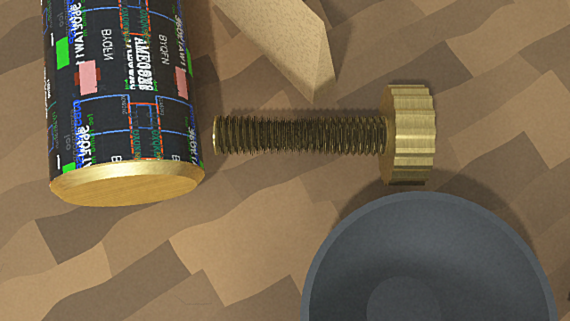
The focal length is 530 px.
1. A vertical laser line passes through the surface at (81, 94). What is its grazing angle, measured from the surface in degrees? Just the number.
77
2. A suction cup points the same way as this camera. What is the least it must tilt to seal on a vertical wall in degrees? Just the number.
75
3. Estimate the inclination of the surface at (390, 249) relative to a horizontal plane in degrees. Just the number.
51
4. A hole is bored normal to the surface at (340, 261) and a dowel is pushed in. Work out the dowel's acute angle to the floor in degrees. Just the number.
32
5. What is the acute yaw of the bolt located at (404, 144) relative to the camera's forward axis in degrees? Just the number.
90
